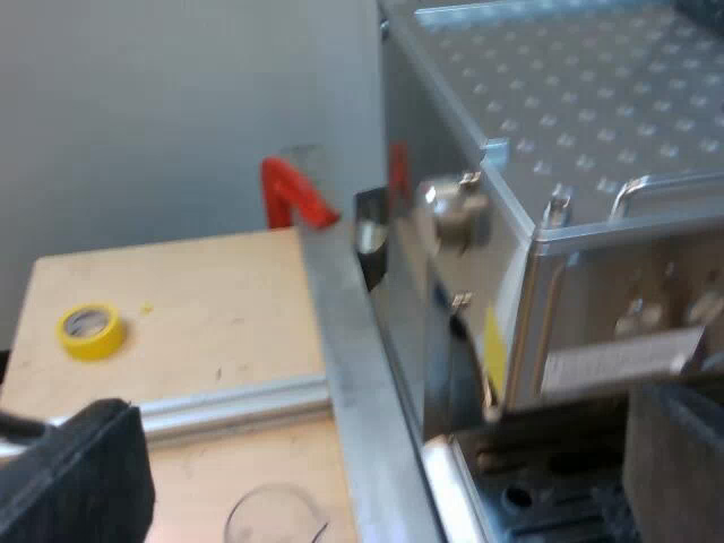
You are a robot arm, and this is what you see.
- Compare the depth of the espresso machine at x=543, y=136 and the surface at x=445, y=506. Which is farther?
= surface at x=445, y=506
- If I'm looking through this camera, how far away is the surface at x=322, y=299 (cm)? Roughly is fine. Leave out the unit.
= 61
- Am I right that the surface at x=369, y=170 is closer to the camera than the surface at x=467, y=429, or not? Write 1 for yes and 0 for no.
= 0
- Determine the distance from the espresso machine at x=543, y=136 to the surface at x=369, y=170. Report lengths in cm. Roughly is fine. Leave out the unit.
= 54
